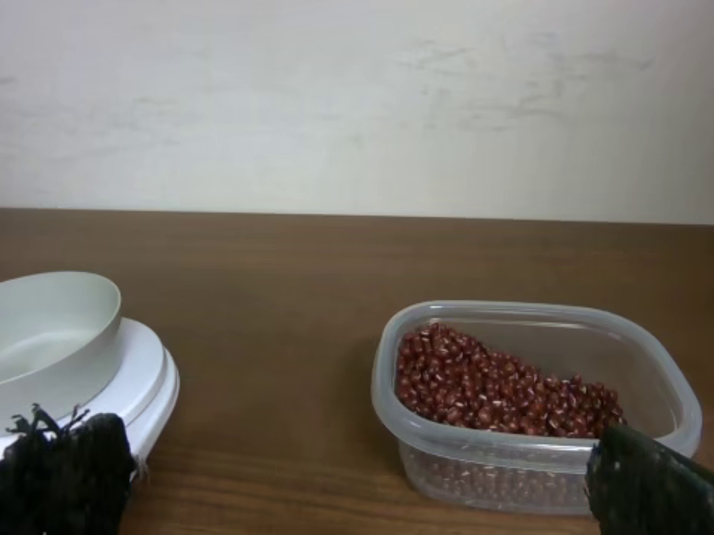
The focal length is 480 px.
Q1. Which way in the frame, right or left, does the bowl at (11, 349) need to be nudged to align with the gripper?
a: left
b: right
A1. b

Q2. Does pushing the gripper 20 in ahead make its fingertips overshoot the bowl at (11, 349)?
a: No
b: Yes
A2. b

